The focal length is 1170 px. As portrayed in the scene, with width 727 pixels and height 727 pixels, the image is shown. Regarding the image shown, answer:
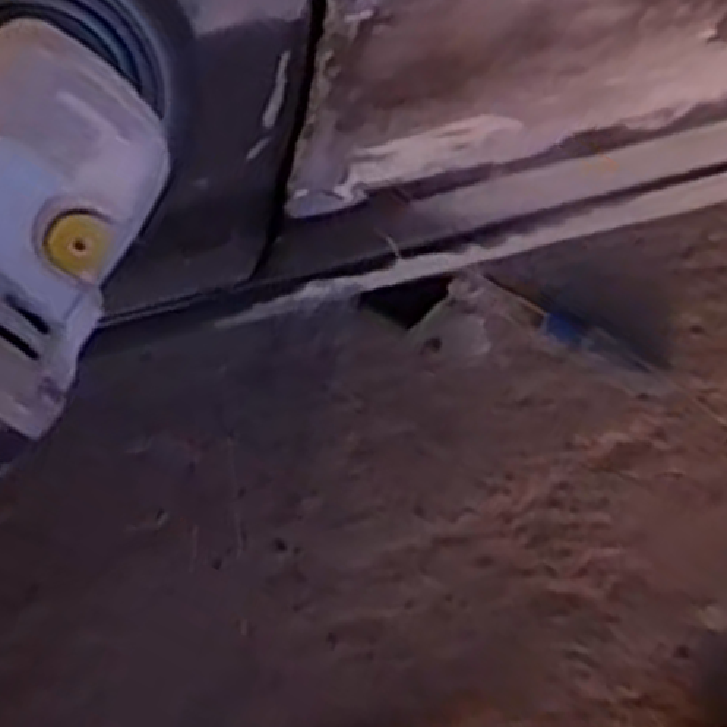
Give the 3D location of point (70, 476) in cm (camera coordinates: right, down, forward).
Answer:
(-20.3, 7.8, 79.7)

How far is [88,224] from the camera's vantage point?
10.47 inches

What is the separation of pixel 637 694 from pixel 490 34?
468 millimetres

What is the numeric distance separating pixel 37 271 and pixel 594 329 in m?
0.64

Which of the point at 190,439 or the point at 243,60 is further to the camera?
the point at 190,439

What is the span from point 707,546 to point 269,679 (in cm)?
30.0

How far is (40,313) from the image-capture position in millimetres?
271

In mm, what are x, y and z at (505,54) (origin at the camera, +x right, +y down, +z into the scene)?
(50, -109, 421)

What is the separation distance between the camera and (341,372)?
843mm

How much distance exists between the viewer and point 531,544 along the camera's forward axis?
0.79 m

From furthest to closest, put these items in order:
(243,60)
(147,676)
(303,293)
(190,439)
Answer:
(190,439)
(147,676)
(303,293)
(243,60)

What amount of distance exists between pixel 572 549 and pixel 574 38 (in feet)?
1.43

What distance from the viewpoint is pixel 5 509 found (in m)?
0.78

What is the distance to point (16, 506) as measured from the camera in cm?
78.5

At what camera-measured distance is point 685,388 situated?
0.84m

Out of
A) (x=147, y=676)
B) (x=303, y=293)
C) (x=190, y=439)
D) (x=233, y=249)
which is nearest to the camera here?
(x=233, y=249)

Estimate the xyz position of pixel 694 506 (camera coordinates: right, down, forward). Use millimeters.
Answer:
(221, 96, 792)

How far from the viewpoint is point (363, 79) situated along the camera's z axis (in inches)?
15.86

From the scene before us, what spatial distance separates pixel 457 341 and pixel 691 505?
0.20 metres

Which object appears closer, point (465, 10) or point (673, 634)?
point (465, 10)

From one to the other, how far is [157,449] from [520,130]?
42.1 cm

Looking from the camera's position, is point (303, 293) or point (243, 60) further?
point (303, 293)

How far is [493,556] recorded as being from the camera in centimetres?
78.4
